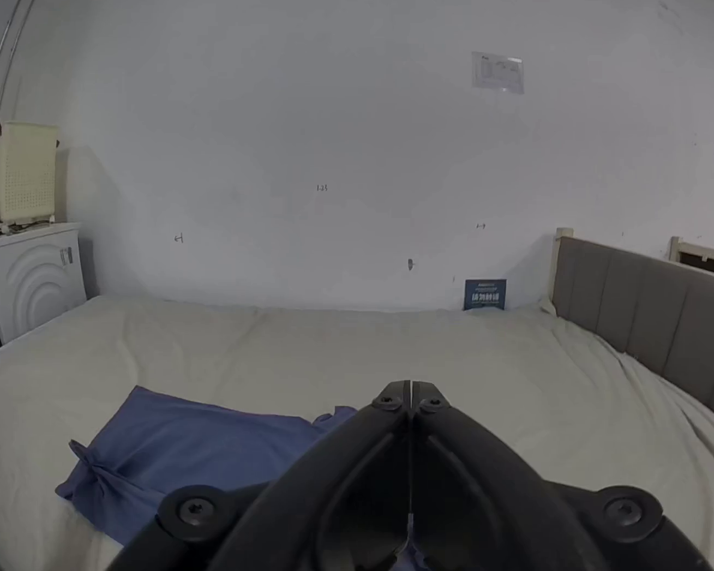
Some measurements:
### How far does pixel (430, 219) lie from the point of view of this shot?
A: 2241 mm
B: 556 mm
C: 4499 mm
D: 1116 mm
D

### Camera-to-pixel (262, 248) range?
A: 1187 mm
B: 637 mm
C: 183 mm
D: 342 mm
A

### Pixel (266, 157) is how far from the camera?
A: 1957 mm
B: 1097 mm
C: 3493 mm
B

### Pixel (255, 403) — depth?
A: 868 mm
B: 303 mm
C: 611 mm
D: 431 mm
C

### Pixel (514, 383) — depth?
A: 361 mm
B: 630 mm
B

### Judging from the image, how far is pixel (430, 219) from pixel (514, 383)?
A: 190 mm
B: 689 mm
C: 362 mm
B

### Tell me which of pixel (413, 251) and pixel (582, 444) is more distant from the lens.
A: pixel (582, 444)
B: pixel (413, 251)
B

